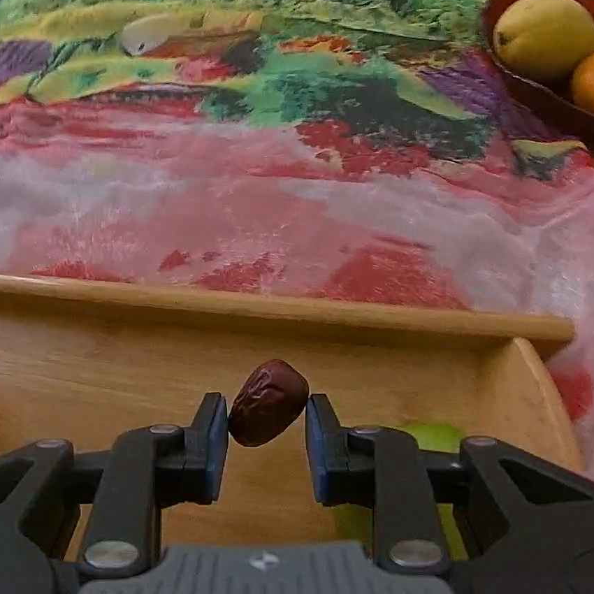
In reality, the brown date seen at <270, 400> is 1.7 centimetres wide.
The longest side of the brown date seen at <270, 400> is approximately 2.6 centimetres.
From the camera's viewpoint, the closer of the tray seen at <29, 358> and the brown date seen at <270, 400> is the brown date.
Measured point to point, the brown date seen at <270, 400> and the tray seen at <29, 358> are 14.5 centimetres apart.
